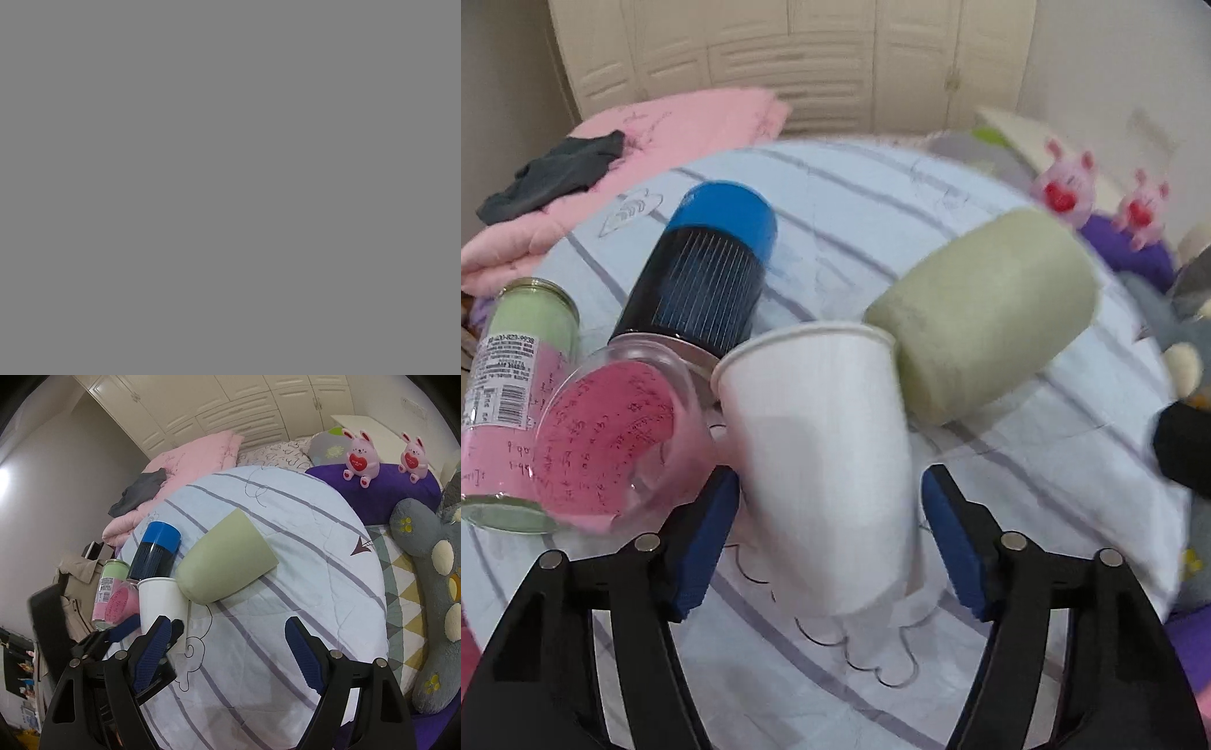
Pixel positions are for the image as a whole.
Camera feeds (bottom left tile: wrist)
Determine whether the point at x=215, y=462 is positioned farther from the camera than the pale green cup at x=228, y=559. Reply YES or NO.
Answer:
YES.
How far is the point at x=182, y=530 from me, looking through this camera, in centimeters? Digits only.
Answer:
32.3
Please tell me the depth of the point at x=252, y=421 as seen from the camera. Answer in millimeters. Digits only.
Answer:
1233
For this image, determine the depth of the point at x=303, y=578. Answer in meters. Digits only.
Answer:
0.185
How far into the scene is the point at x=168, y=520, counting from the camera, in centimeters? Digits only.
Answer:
36.4
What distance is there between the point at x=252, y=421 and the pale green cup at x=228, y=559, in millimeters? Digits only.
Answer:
1795
